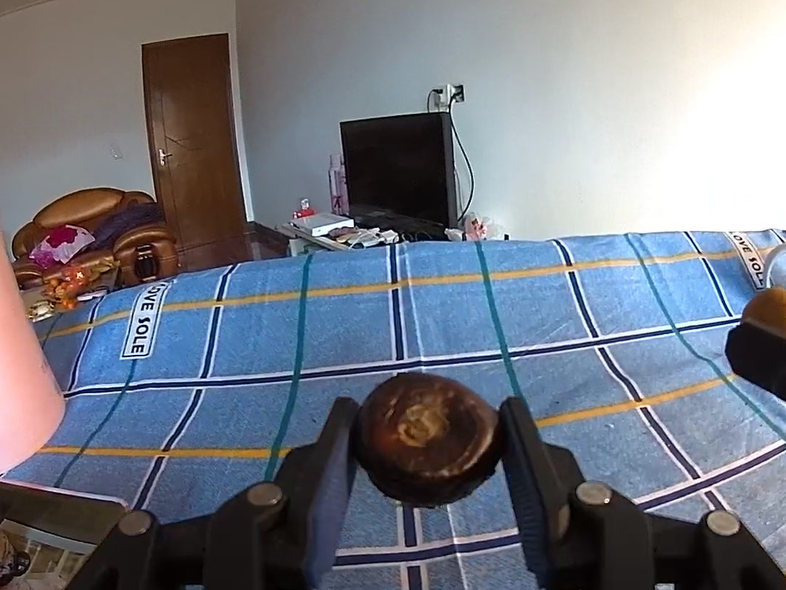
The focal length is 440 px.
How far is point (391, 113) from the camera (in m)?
2.01
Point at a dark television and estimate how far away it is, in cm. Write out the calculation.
Location: (399, 160)
Edge pixels: (395, 115), (401, 218)
Size in the image = √((401 - 395)² + (218 - 115)²) = 103 px
Actual size ≈ 43.4 cm
Depth = focal length × actual size / size in the image = 440 × 43.4 / 103 = 185.4 cm
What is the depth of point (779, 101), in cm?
77.2
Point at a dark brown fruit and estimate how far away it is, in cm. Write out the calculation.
Location: (427, 441)
Edge pixels: (358, 417), (496, 464)
Size in the image = √((496 - 358)² + (464 - 417)²) = 146 px
Actual size ≈ 3.6 cm
Depth = focal length × actual size / size in the image = 440 × 3.6 / 146 = 10.8 cm
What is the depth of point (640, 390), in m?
0.27
